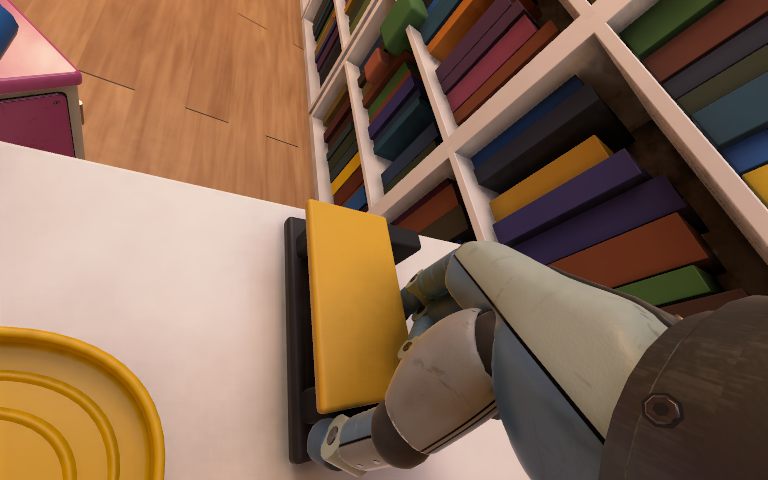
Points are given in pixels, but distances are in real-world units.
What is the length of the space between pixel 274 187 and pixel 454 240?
76.1cm

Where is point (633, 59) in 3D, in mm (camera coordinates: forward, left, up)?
(428, -351, 254)

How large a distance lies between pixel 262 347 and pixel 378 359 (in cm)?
6.5

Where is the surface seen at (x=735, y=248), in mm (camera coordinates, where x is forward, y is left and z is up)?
(554, -641, -15)

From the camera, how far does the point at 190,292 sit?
5.77 inches

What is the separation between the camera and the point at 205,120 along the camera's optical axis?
110.4 cm

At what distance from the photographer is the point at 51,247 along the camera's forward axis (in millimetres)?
124

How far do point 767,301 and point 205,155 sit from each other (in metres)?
1.236

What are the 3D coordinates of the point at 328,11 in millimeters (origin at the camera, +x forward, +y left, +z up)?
(1602, 292, 1204)

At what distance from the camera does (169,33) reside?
1186mm

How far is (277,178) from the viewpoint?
1.181 metres

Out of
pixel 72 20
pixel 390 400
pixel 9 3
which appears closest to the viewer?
pixel 390 400

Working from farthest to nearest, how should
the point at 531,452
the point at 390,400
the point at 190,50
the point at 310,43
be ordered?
the point at 310,43 → the point at 190,50 → the point at 390,400 → the point at 531,452

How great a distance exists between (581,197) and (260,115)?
123.8 centimetres

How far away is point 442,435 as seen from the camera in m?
0.075

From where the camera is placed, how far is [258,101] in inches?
51.49

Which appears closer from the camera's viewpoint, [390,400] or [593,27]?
[390,400]

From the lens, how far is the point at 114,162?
0.860 m

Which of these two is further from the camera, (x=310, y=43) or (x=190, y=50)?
(x=310, y=43)

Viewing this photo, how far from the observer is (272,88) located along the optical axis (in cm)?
139.9

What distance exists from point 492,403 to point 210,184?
1130mm

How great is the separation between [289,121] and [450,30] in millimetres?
819

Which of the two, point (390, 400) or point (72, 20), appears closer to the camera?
point (390, 400)
